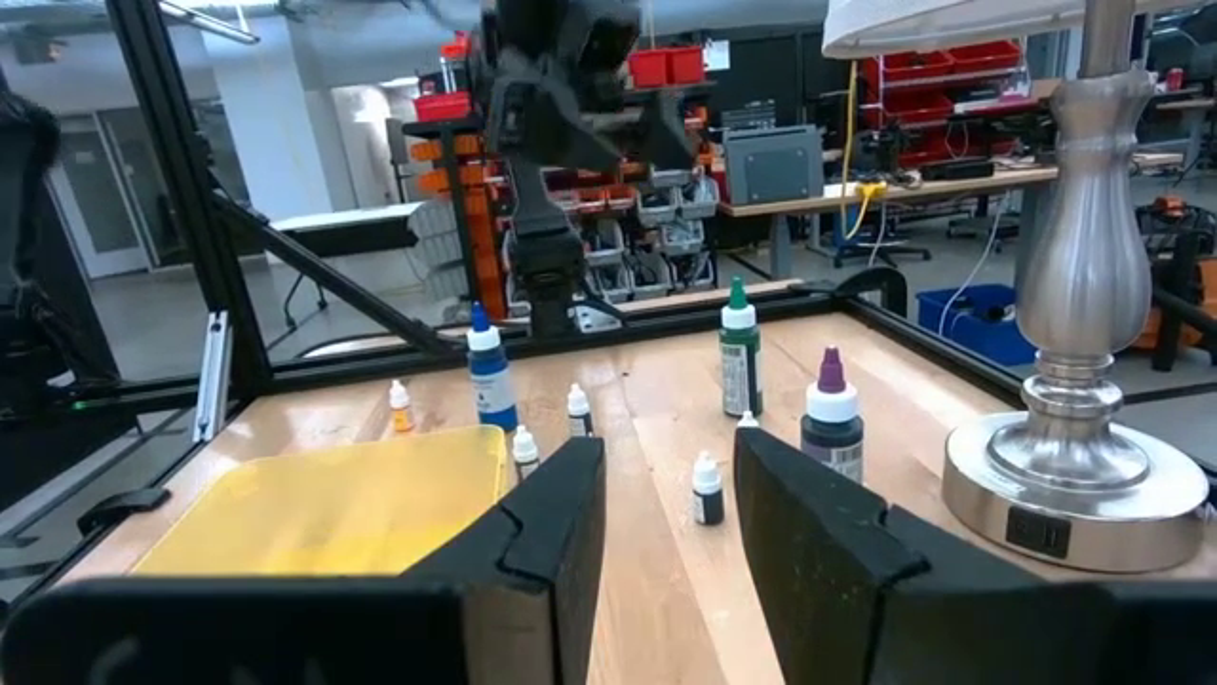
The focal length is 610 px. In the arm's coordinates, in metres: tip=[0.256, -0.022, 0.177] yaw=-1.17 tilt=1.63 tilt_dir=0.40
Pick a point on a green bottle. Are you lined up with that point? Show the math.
Green bottle: pixel (736, 333)
Spot straight below the gripper: below the image
Error right in the image ≈ 0.079 m
Error up in the image ≈ 0.392 m
Image right, in the arm's axes = (cos(yaw), sin(yaw)) = (cos(-1.17), sin(-1.17)) = (0.390, -0.921)
Image up, in the arm's axes = (-sin(yaw), cos(yaw)) = (0.921, 0.390)
Move = error right * image right + error up * image up = 0.079 * (0.390, -0.921) + 0.392 * (0.921, 0.390) = (0.392, 0.080) m
Goal = tip + move = (0.256, -0.022) + (0.392, 0.080) = (0.648, 0.058) m
Distance to move = sqrt(0.392^2 + 0.080^2) = 0.400 m
Lined up (within 0.02 m)? 0.400 >= 0.02, so no
